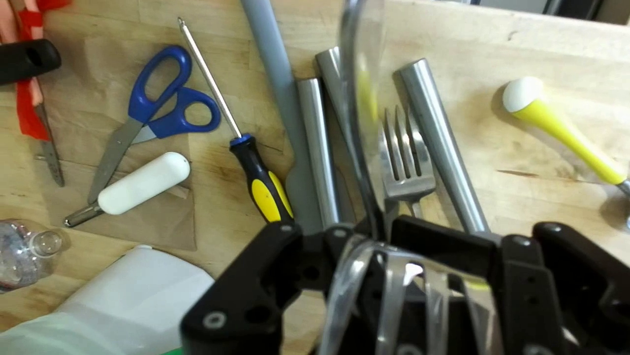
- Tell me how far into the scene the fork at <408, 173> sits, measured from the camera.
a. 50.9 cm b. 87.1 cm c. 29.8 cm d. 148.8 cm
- c.
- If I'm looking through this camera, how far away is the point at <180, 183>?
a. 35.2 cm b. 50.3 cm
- a.
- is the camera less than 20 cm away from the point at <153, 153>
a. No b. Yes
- a.
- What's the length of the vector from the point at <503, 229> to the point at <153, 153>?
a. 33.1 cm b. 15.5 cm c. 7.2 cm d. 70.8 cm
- a.
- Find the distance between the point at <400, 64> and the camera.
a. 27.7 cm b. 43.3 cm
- a.
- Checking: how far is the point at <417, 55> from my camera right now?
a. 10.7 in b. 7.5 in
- a.
